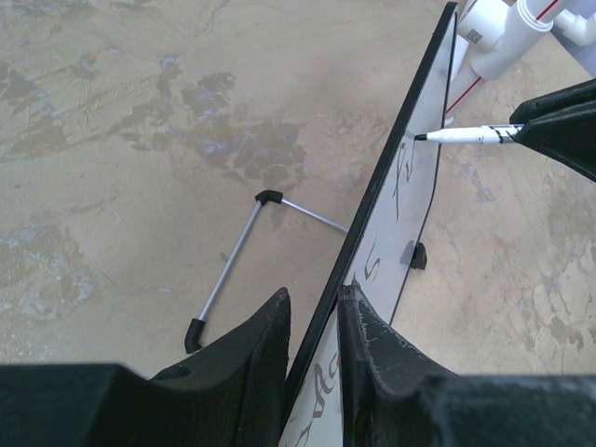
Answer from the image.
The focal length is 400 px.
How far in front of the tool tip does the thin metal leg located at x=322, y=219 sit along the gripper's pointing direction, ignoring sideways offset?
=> 18.0 cm
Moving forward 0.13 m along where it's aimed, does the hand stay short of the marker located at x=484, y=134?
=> No
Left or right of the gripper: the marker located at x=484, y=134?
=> Right
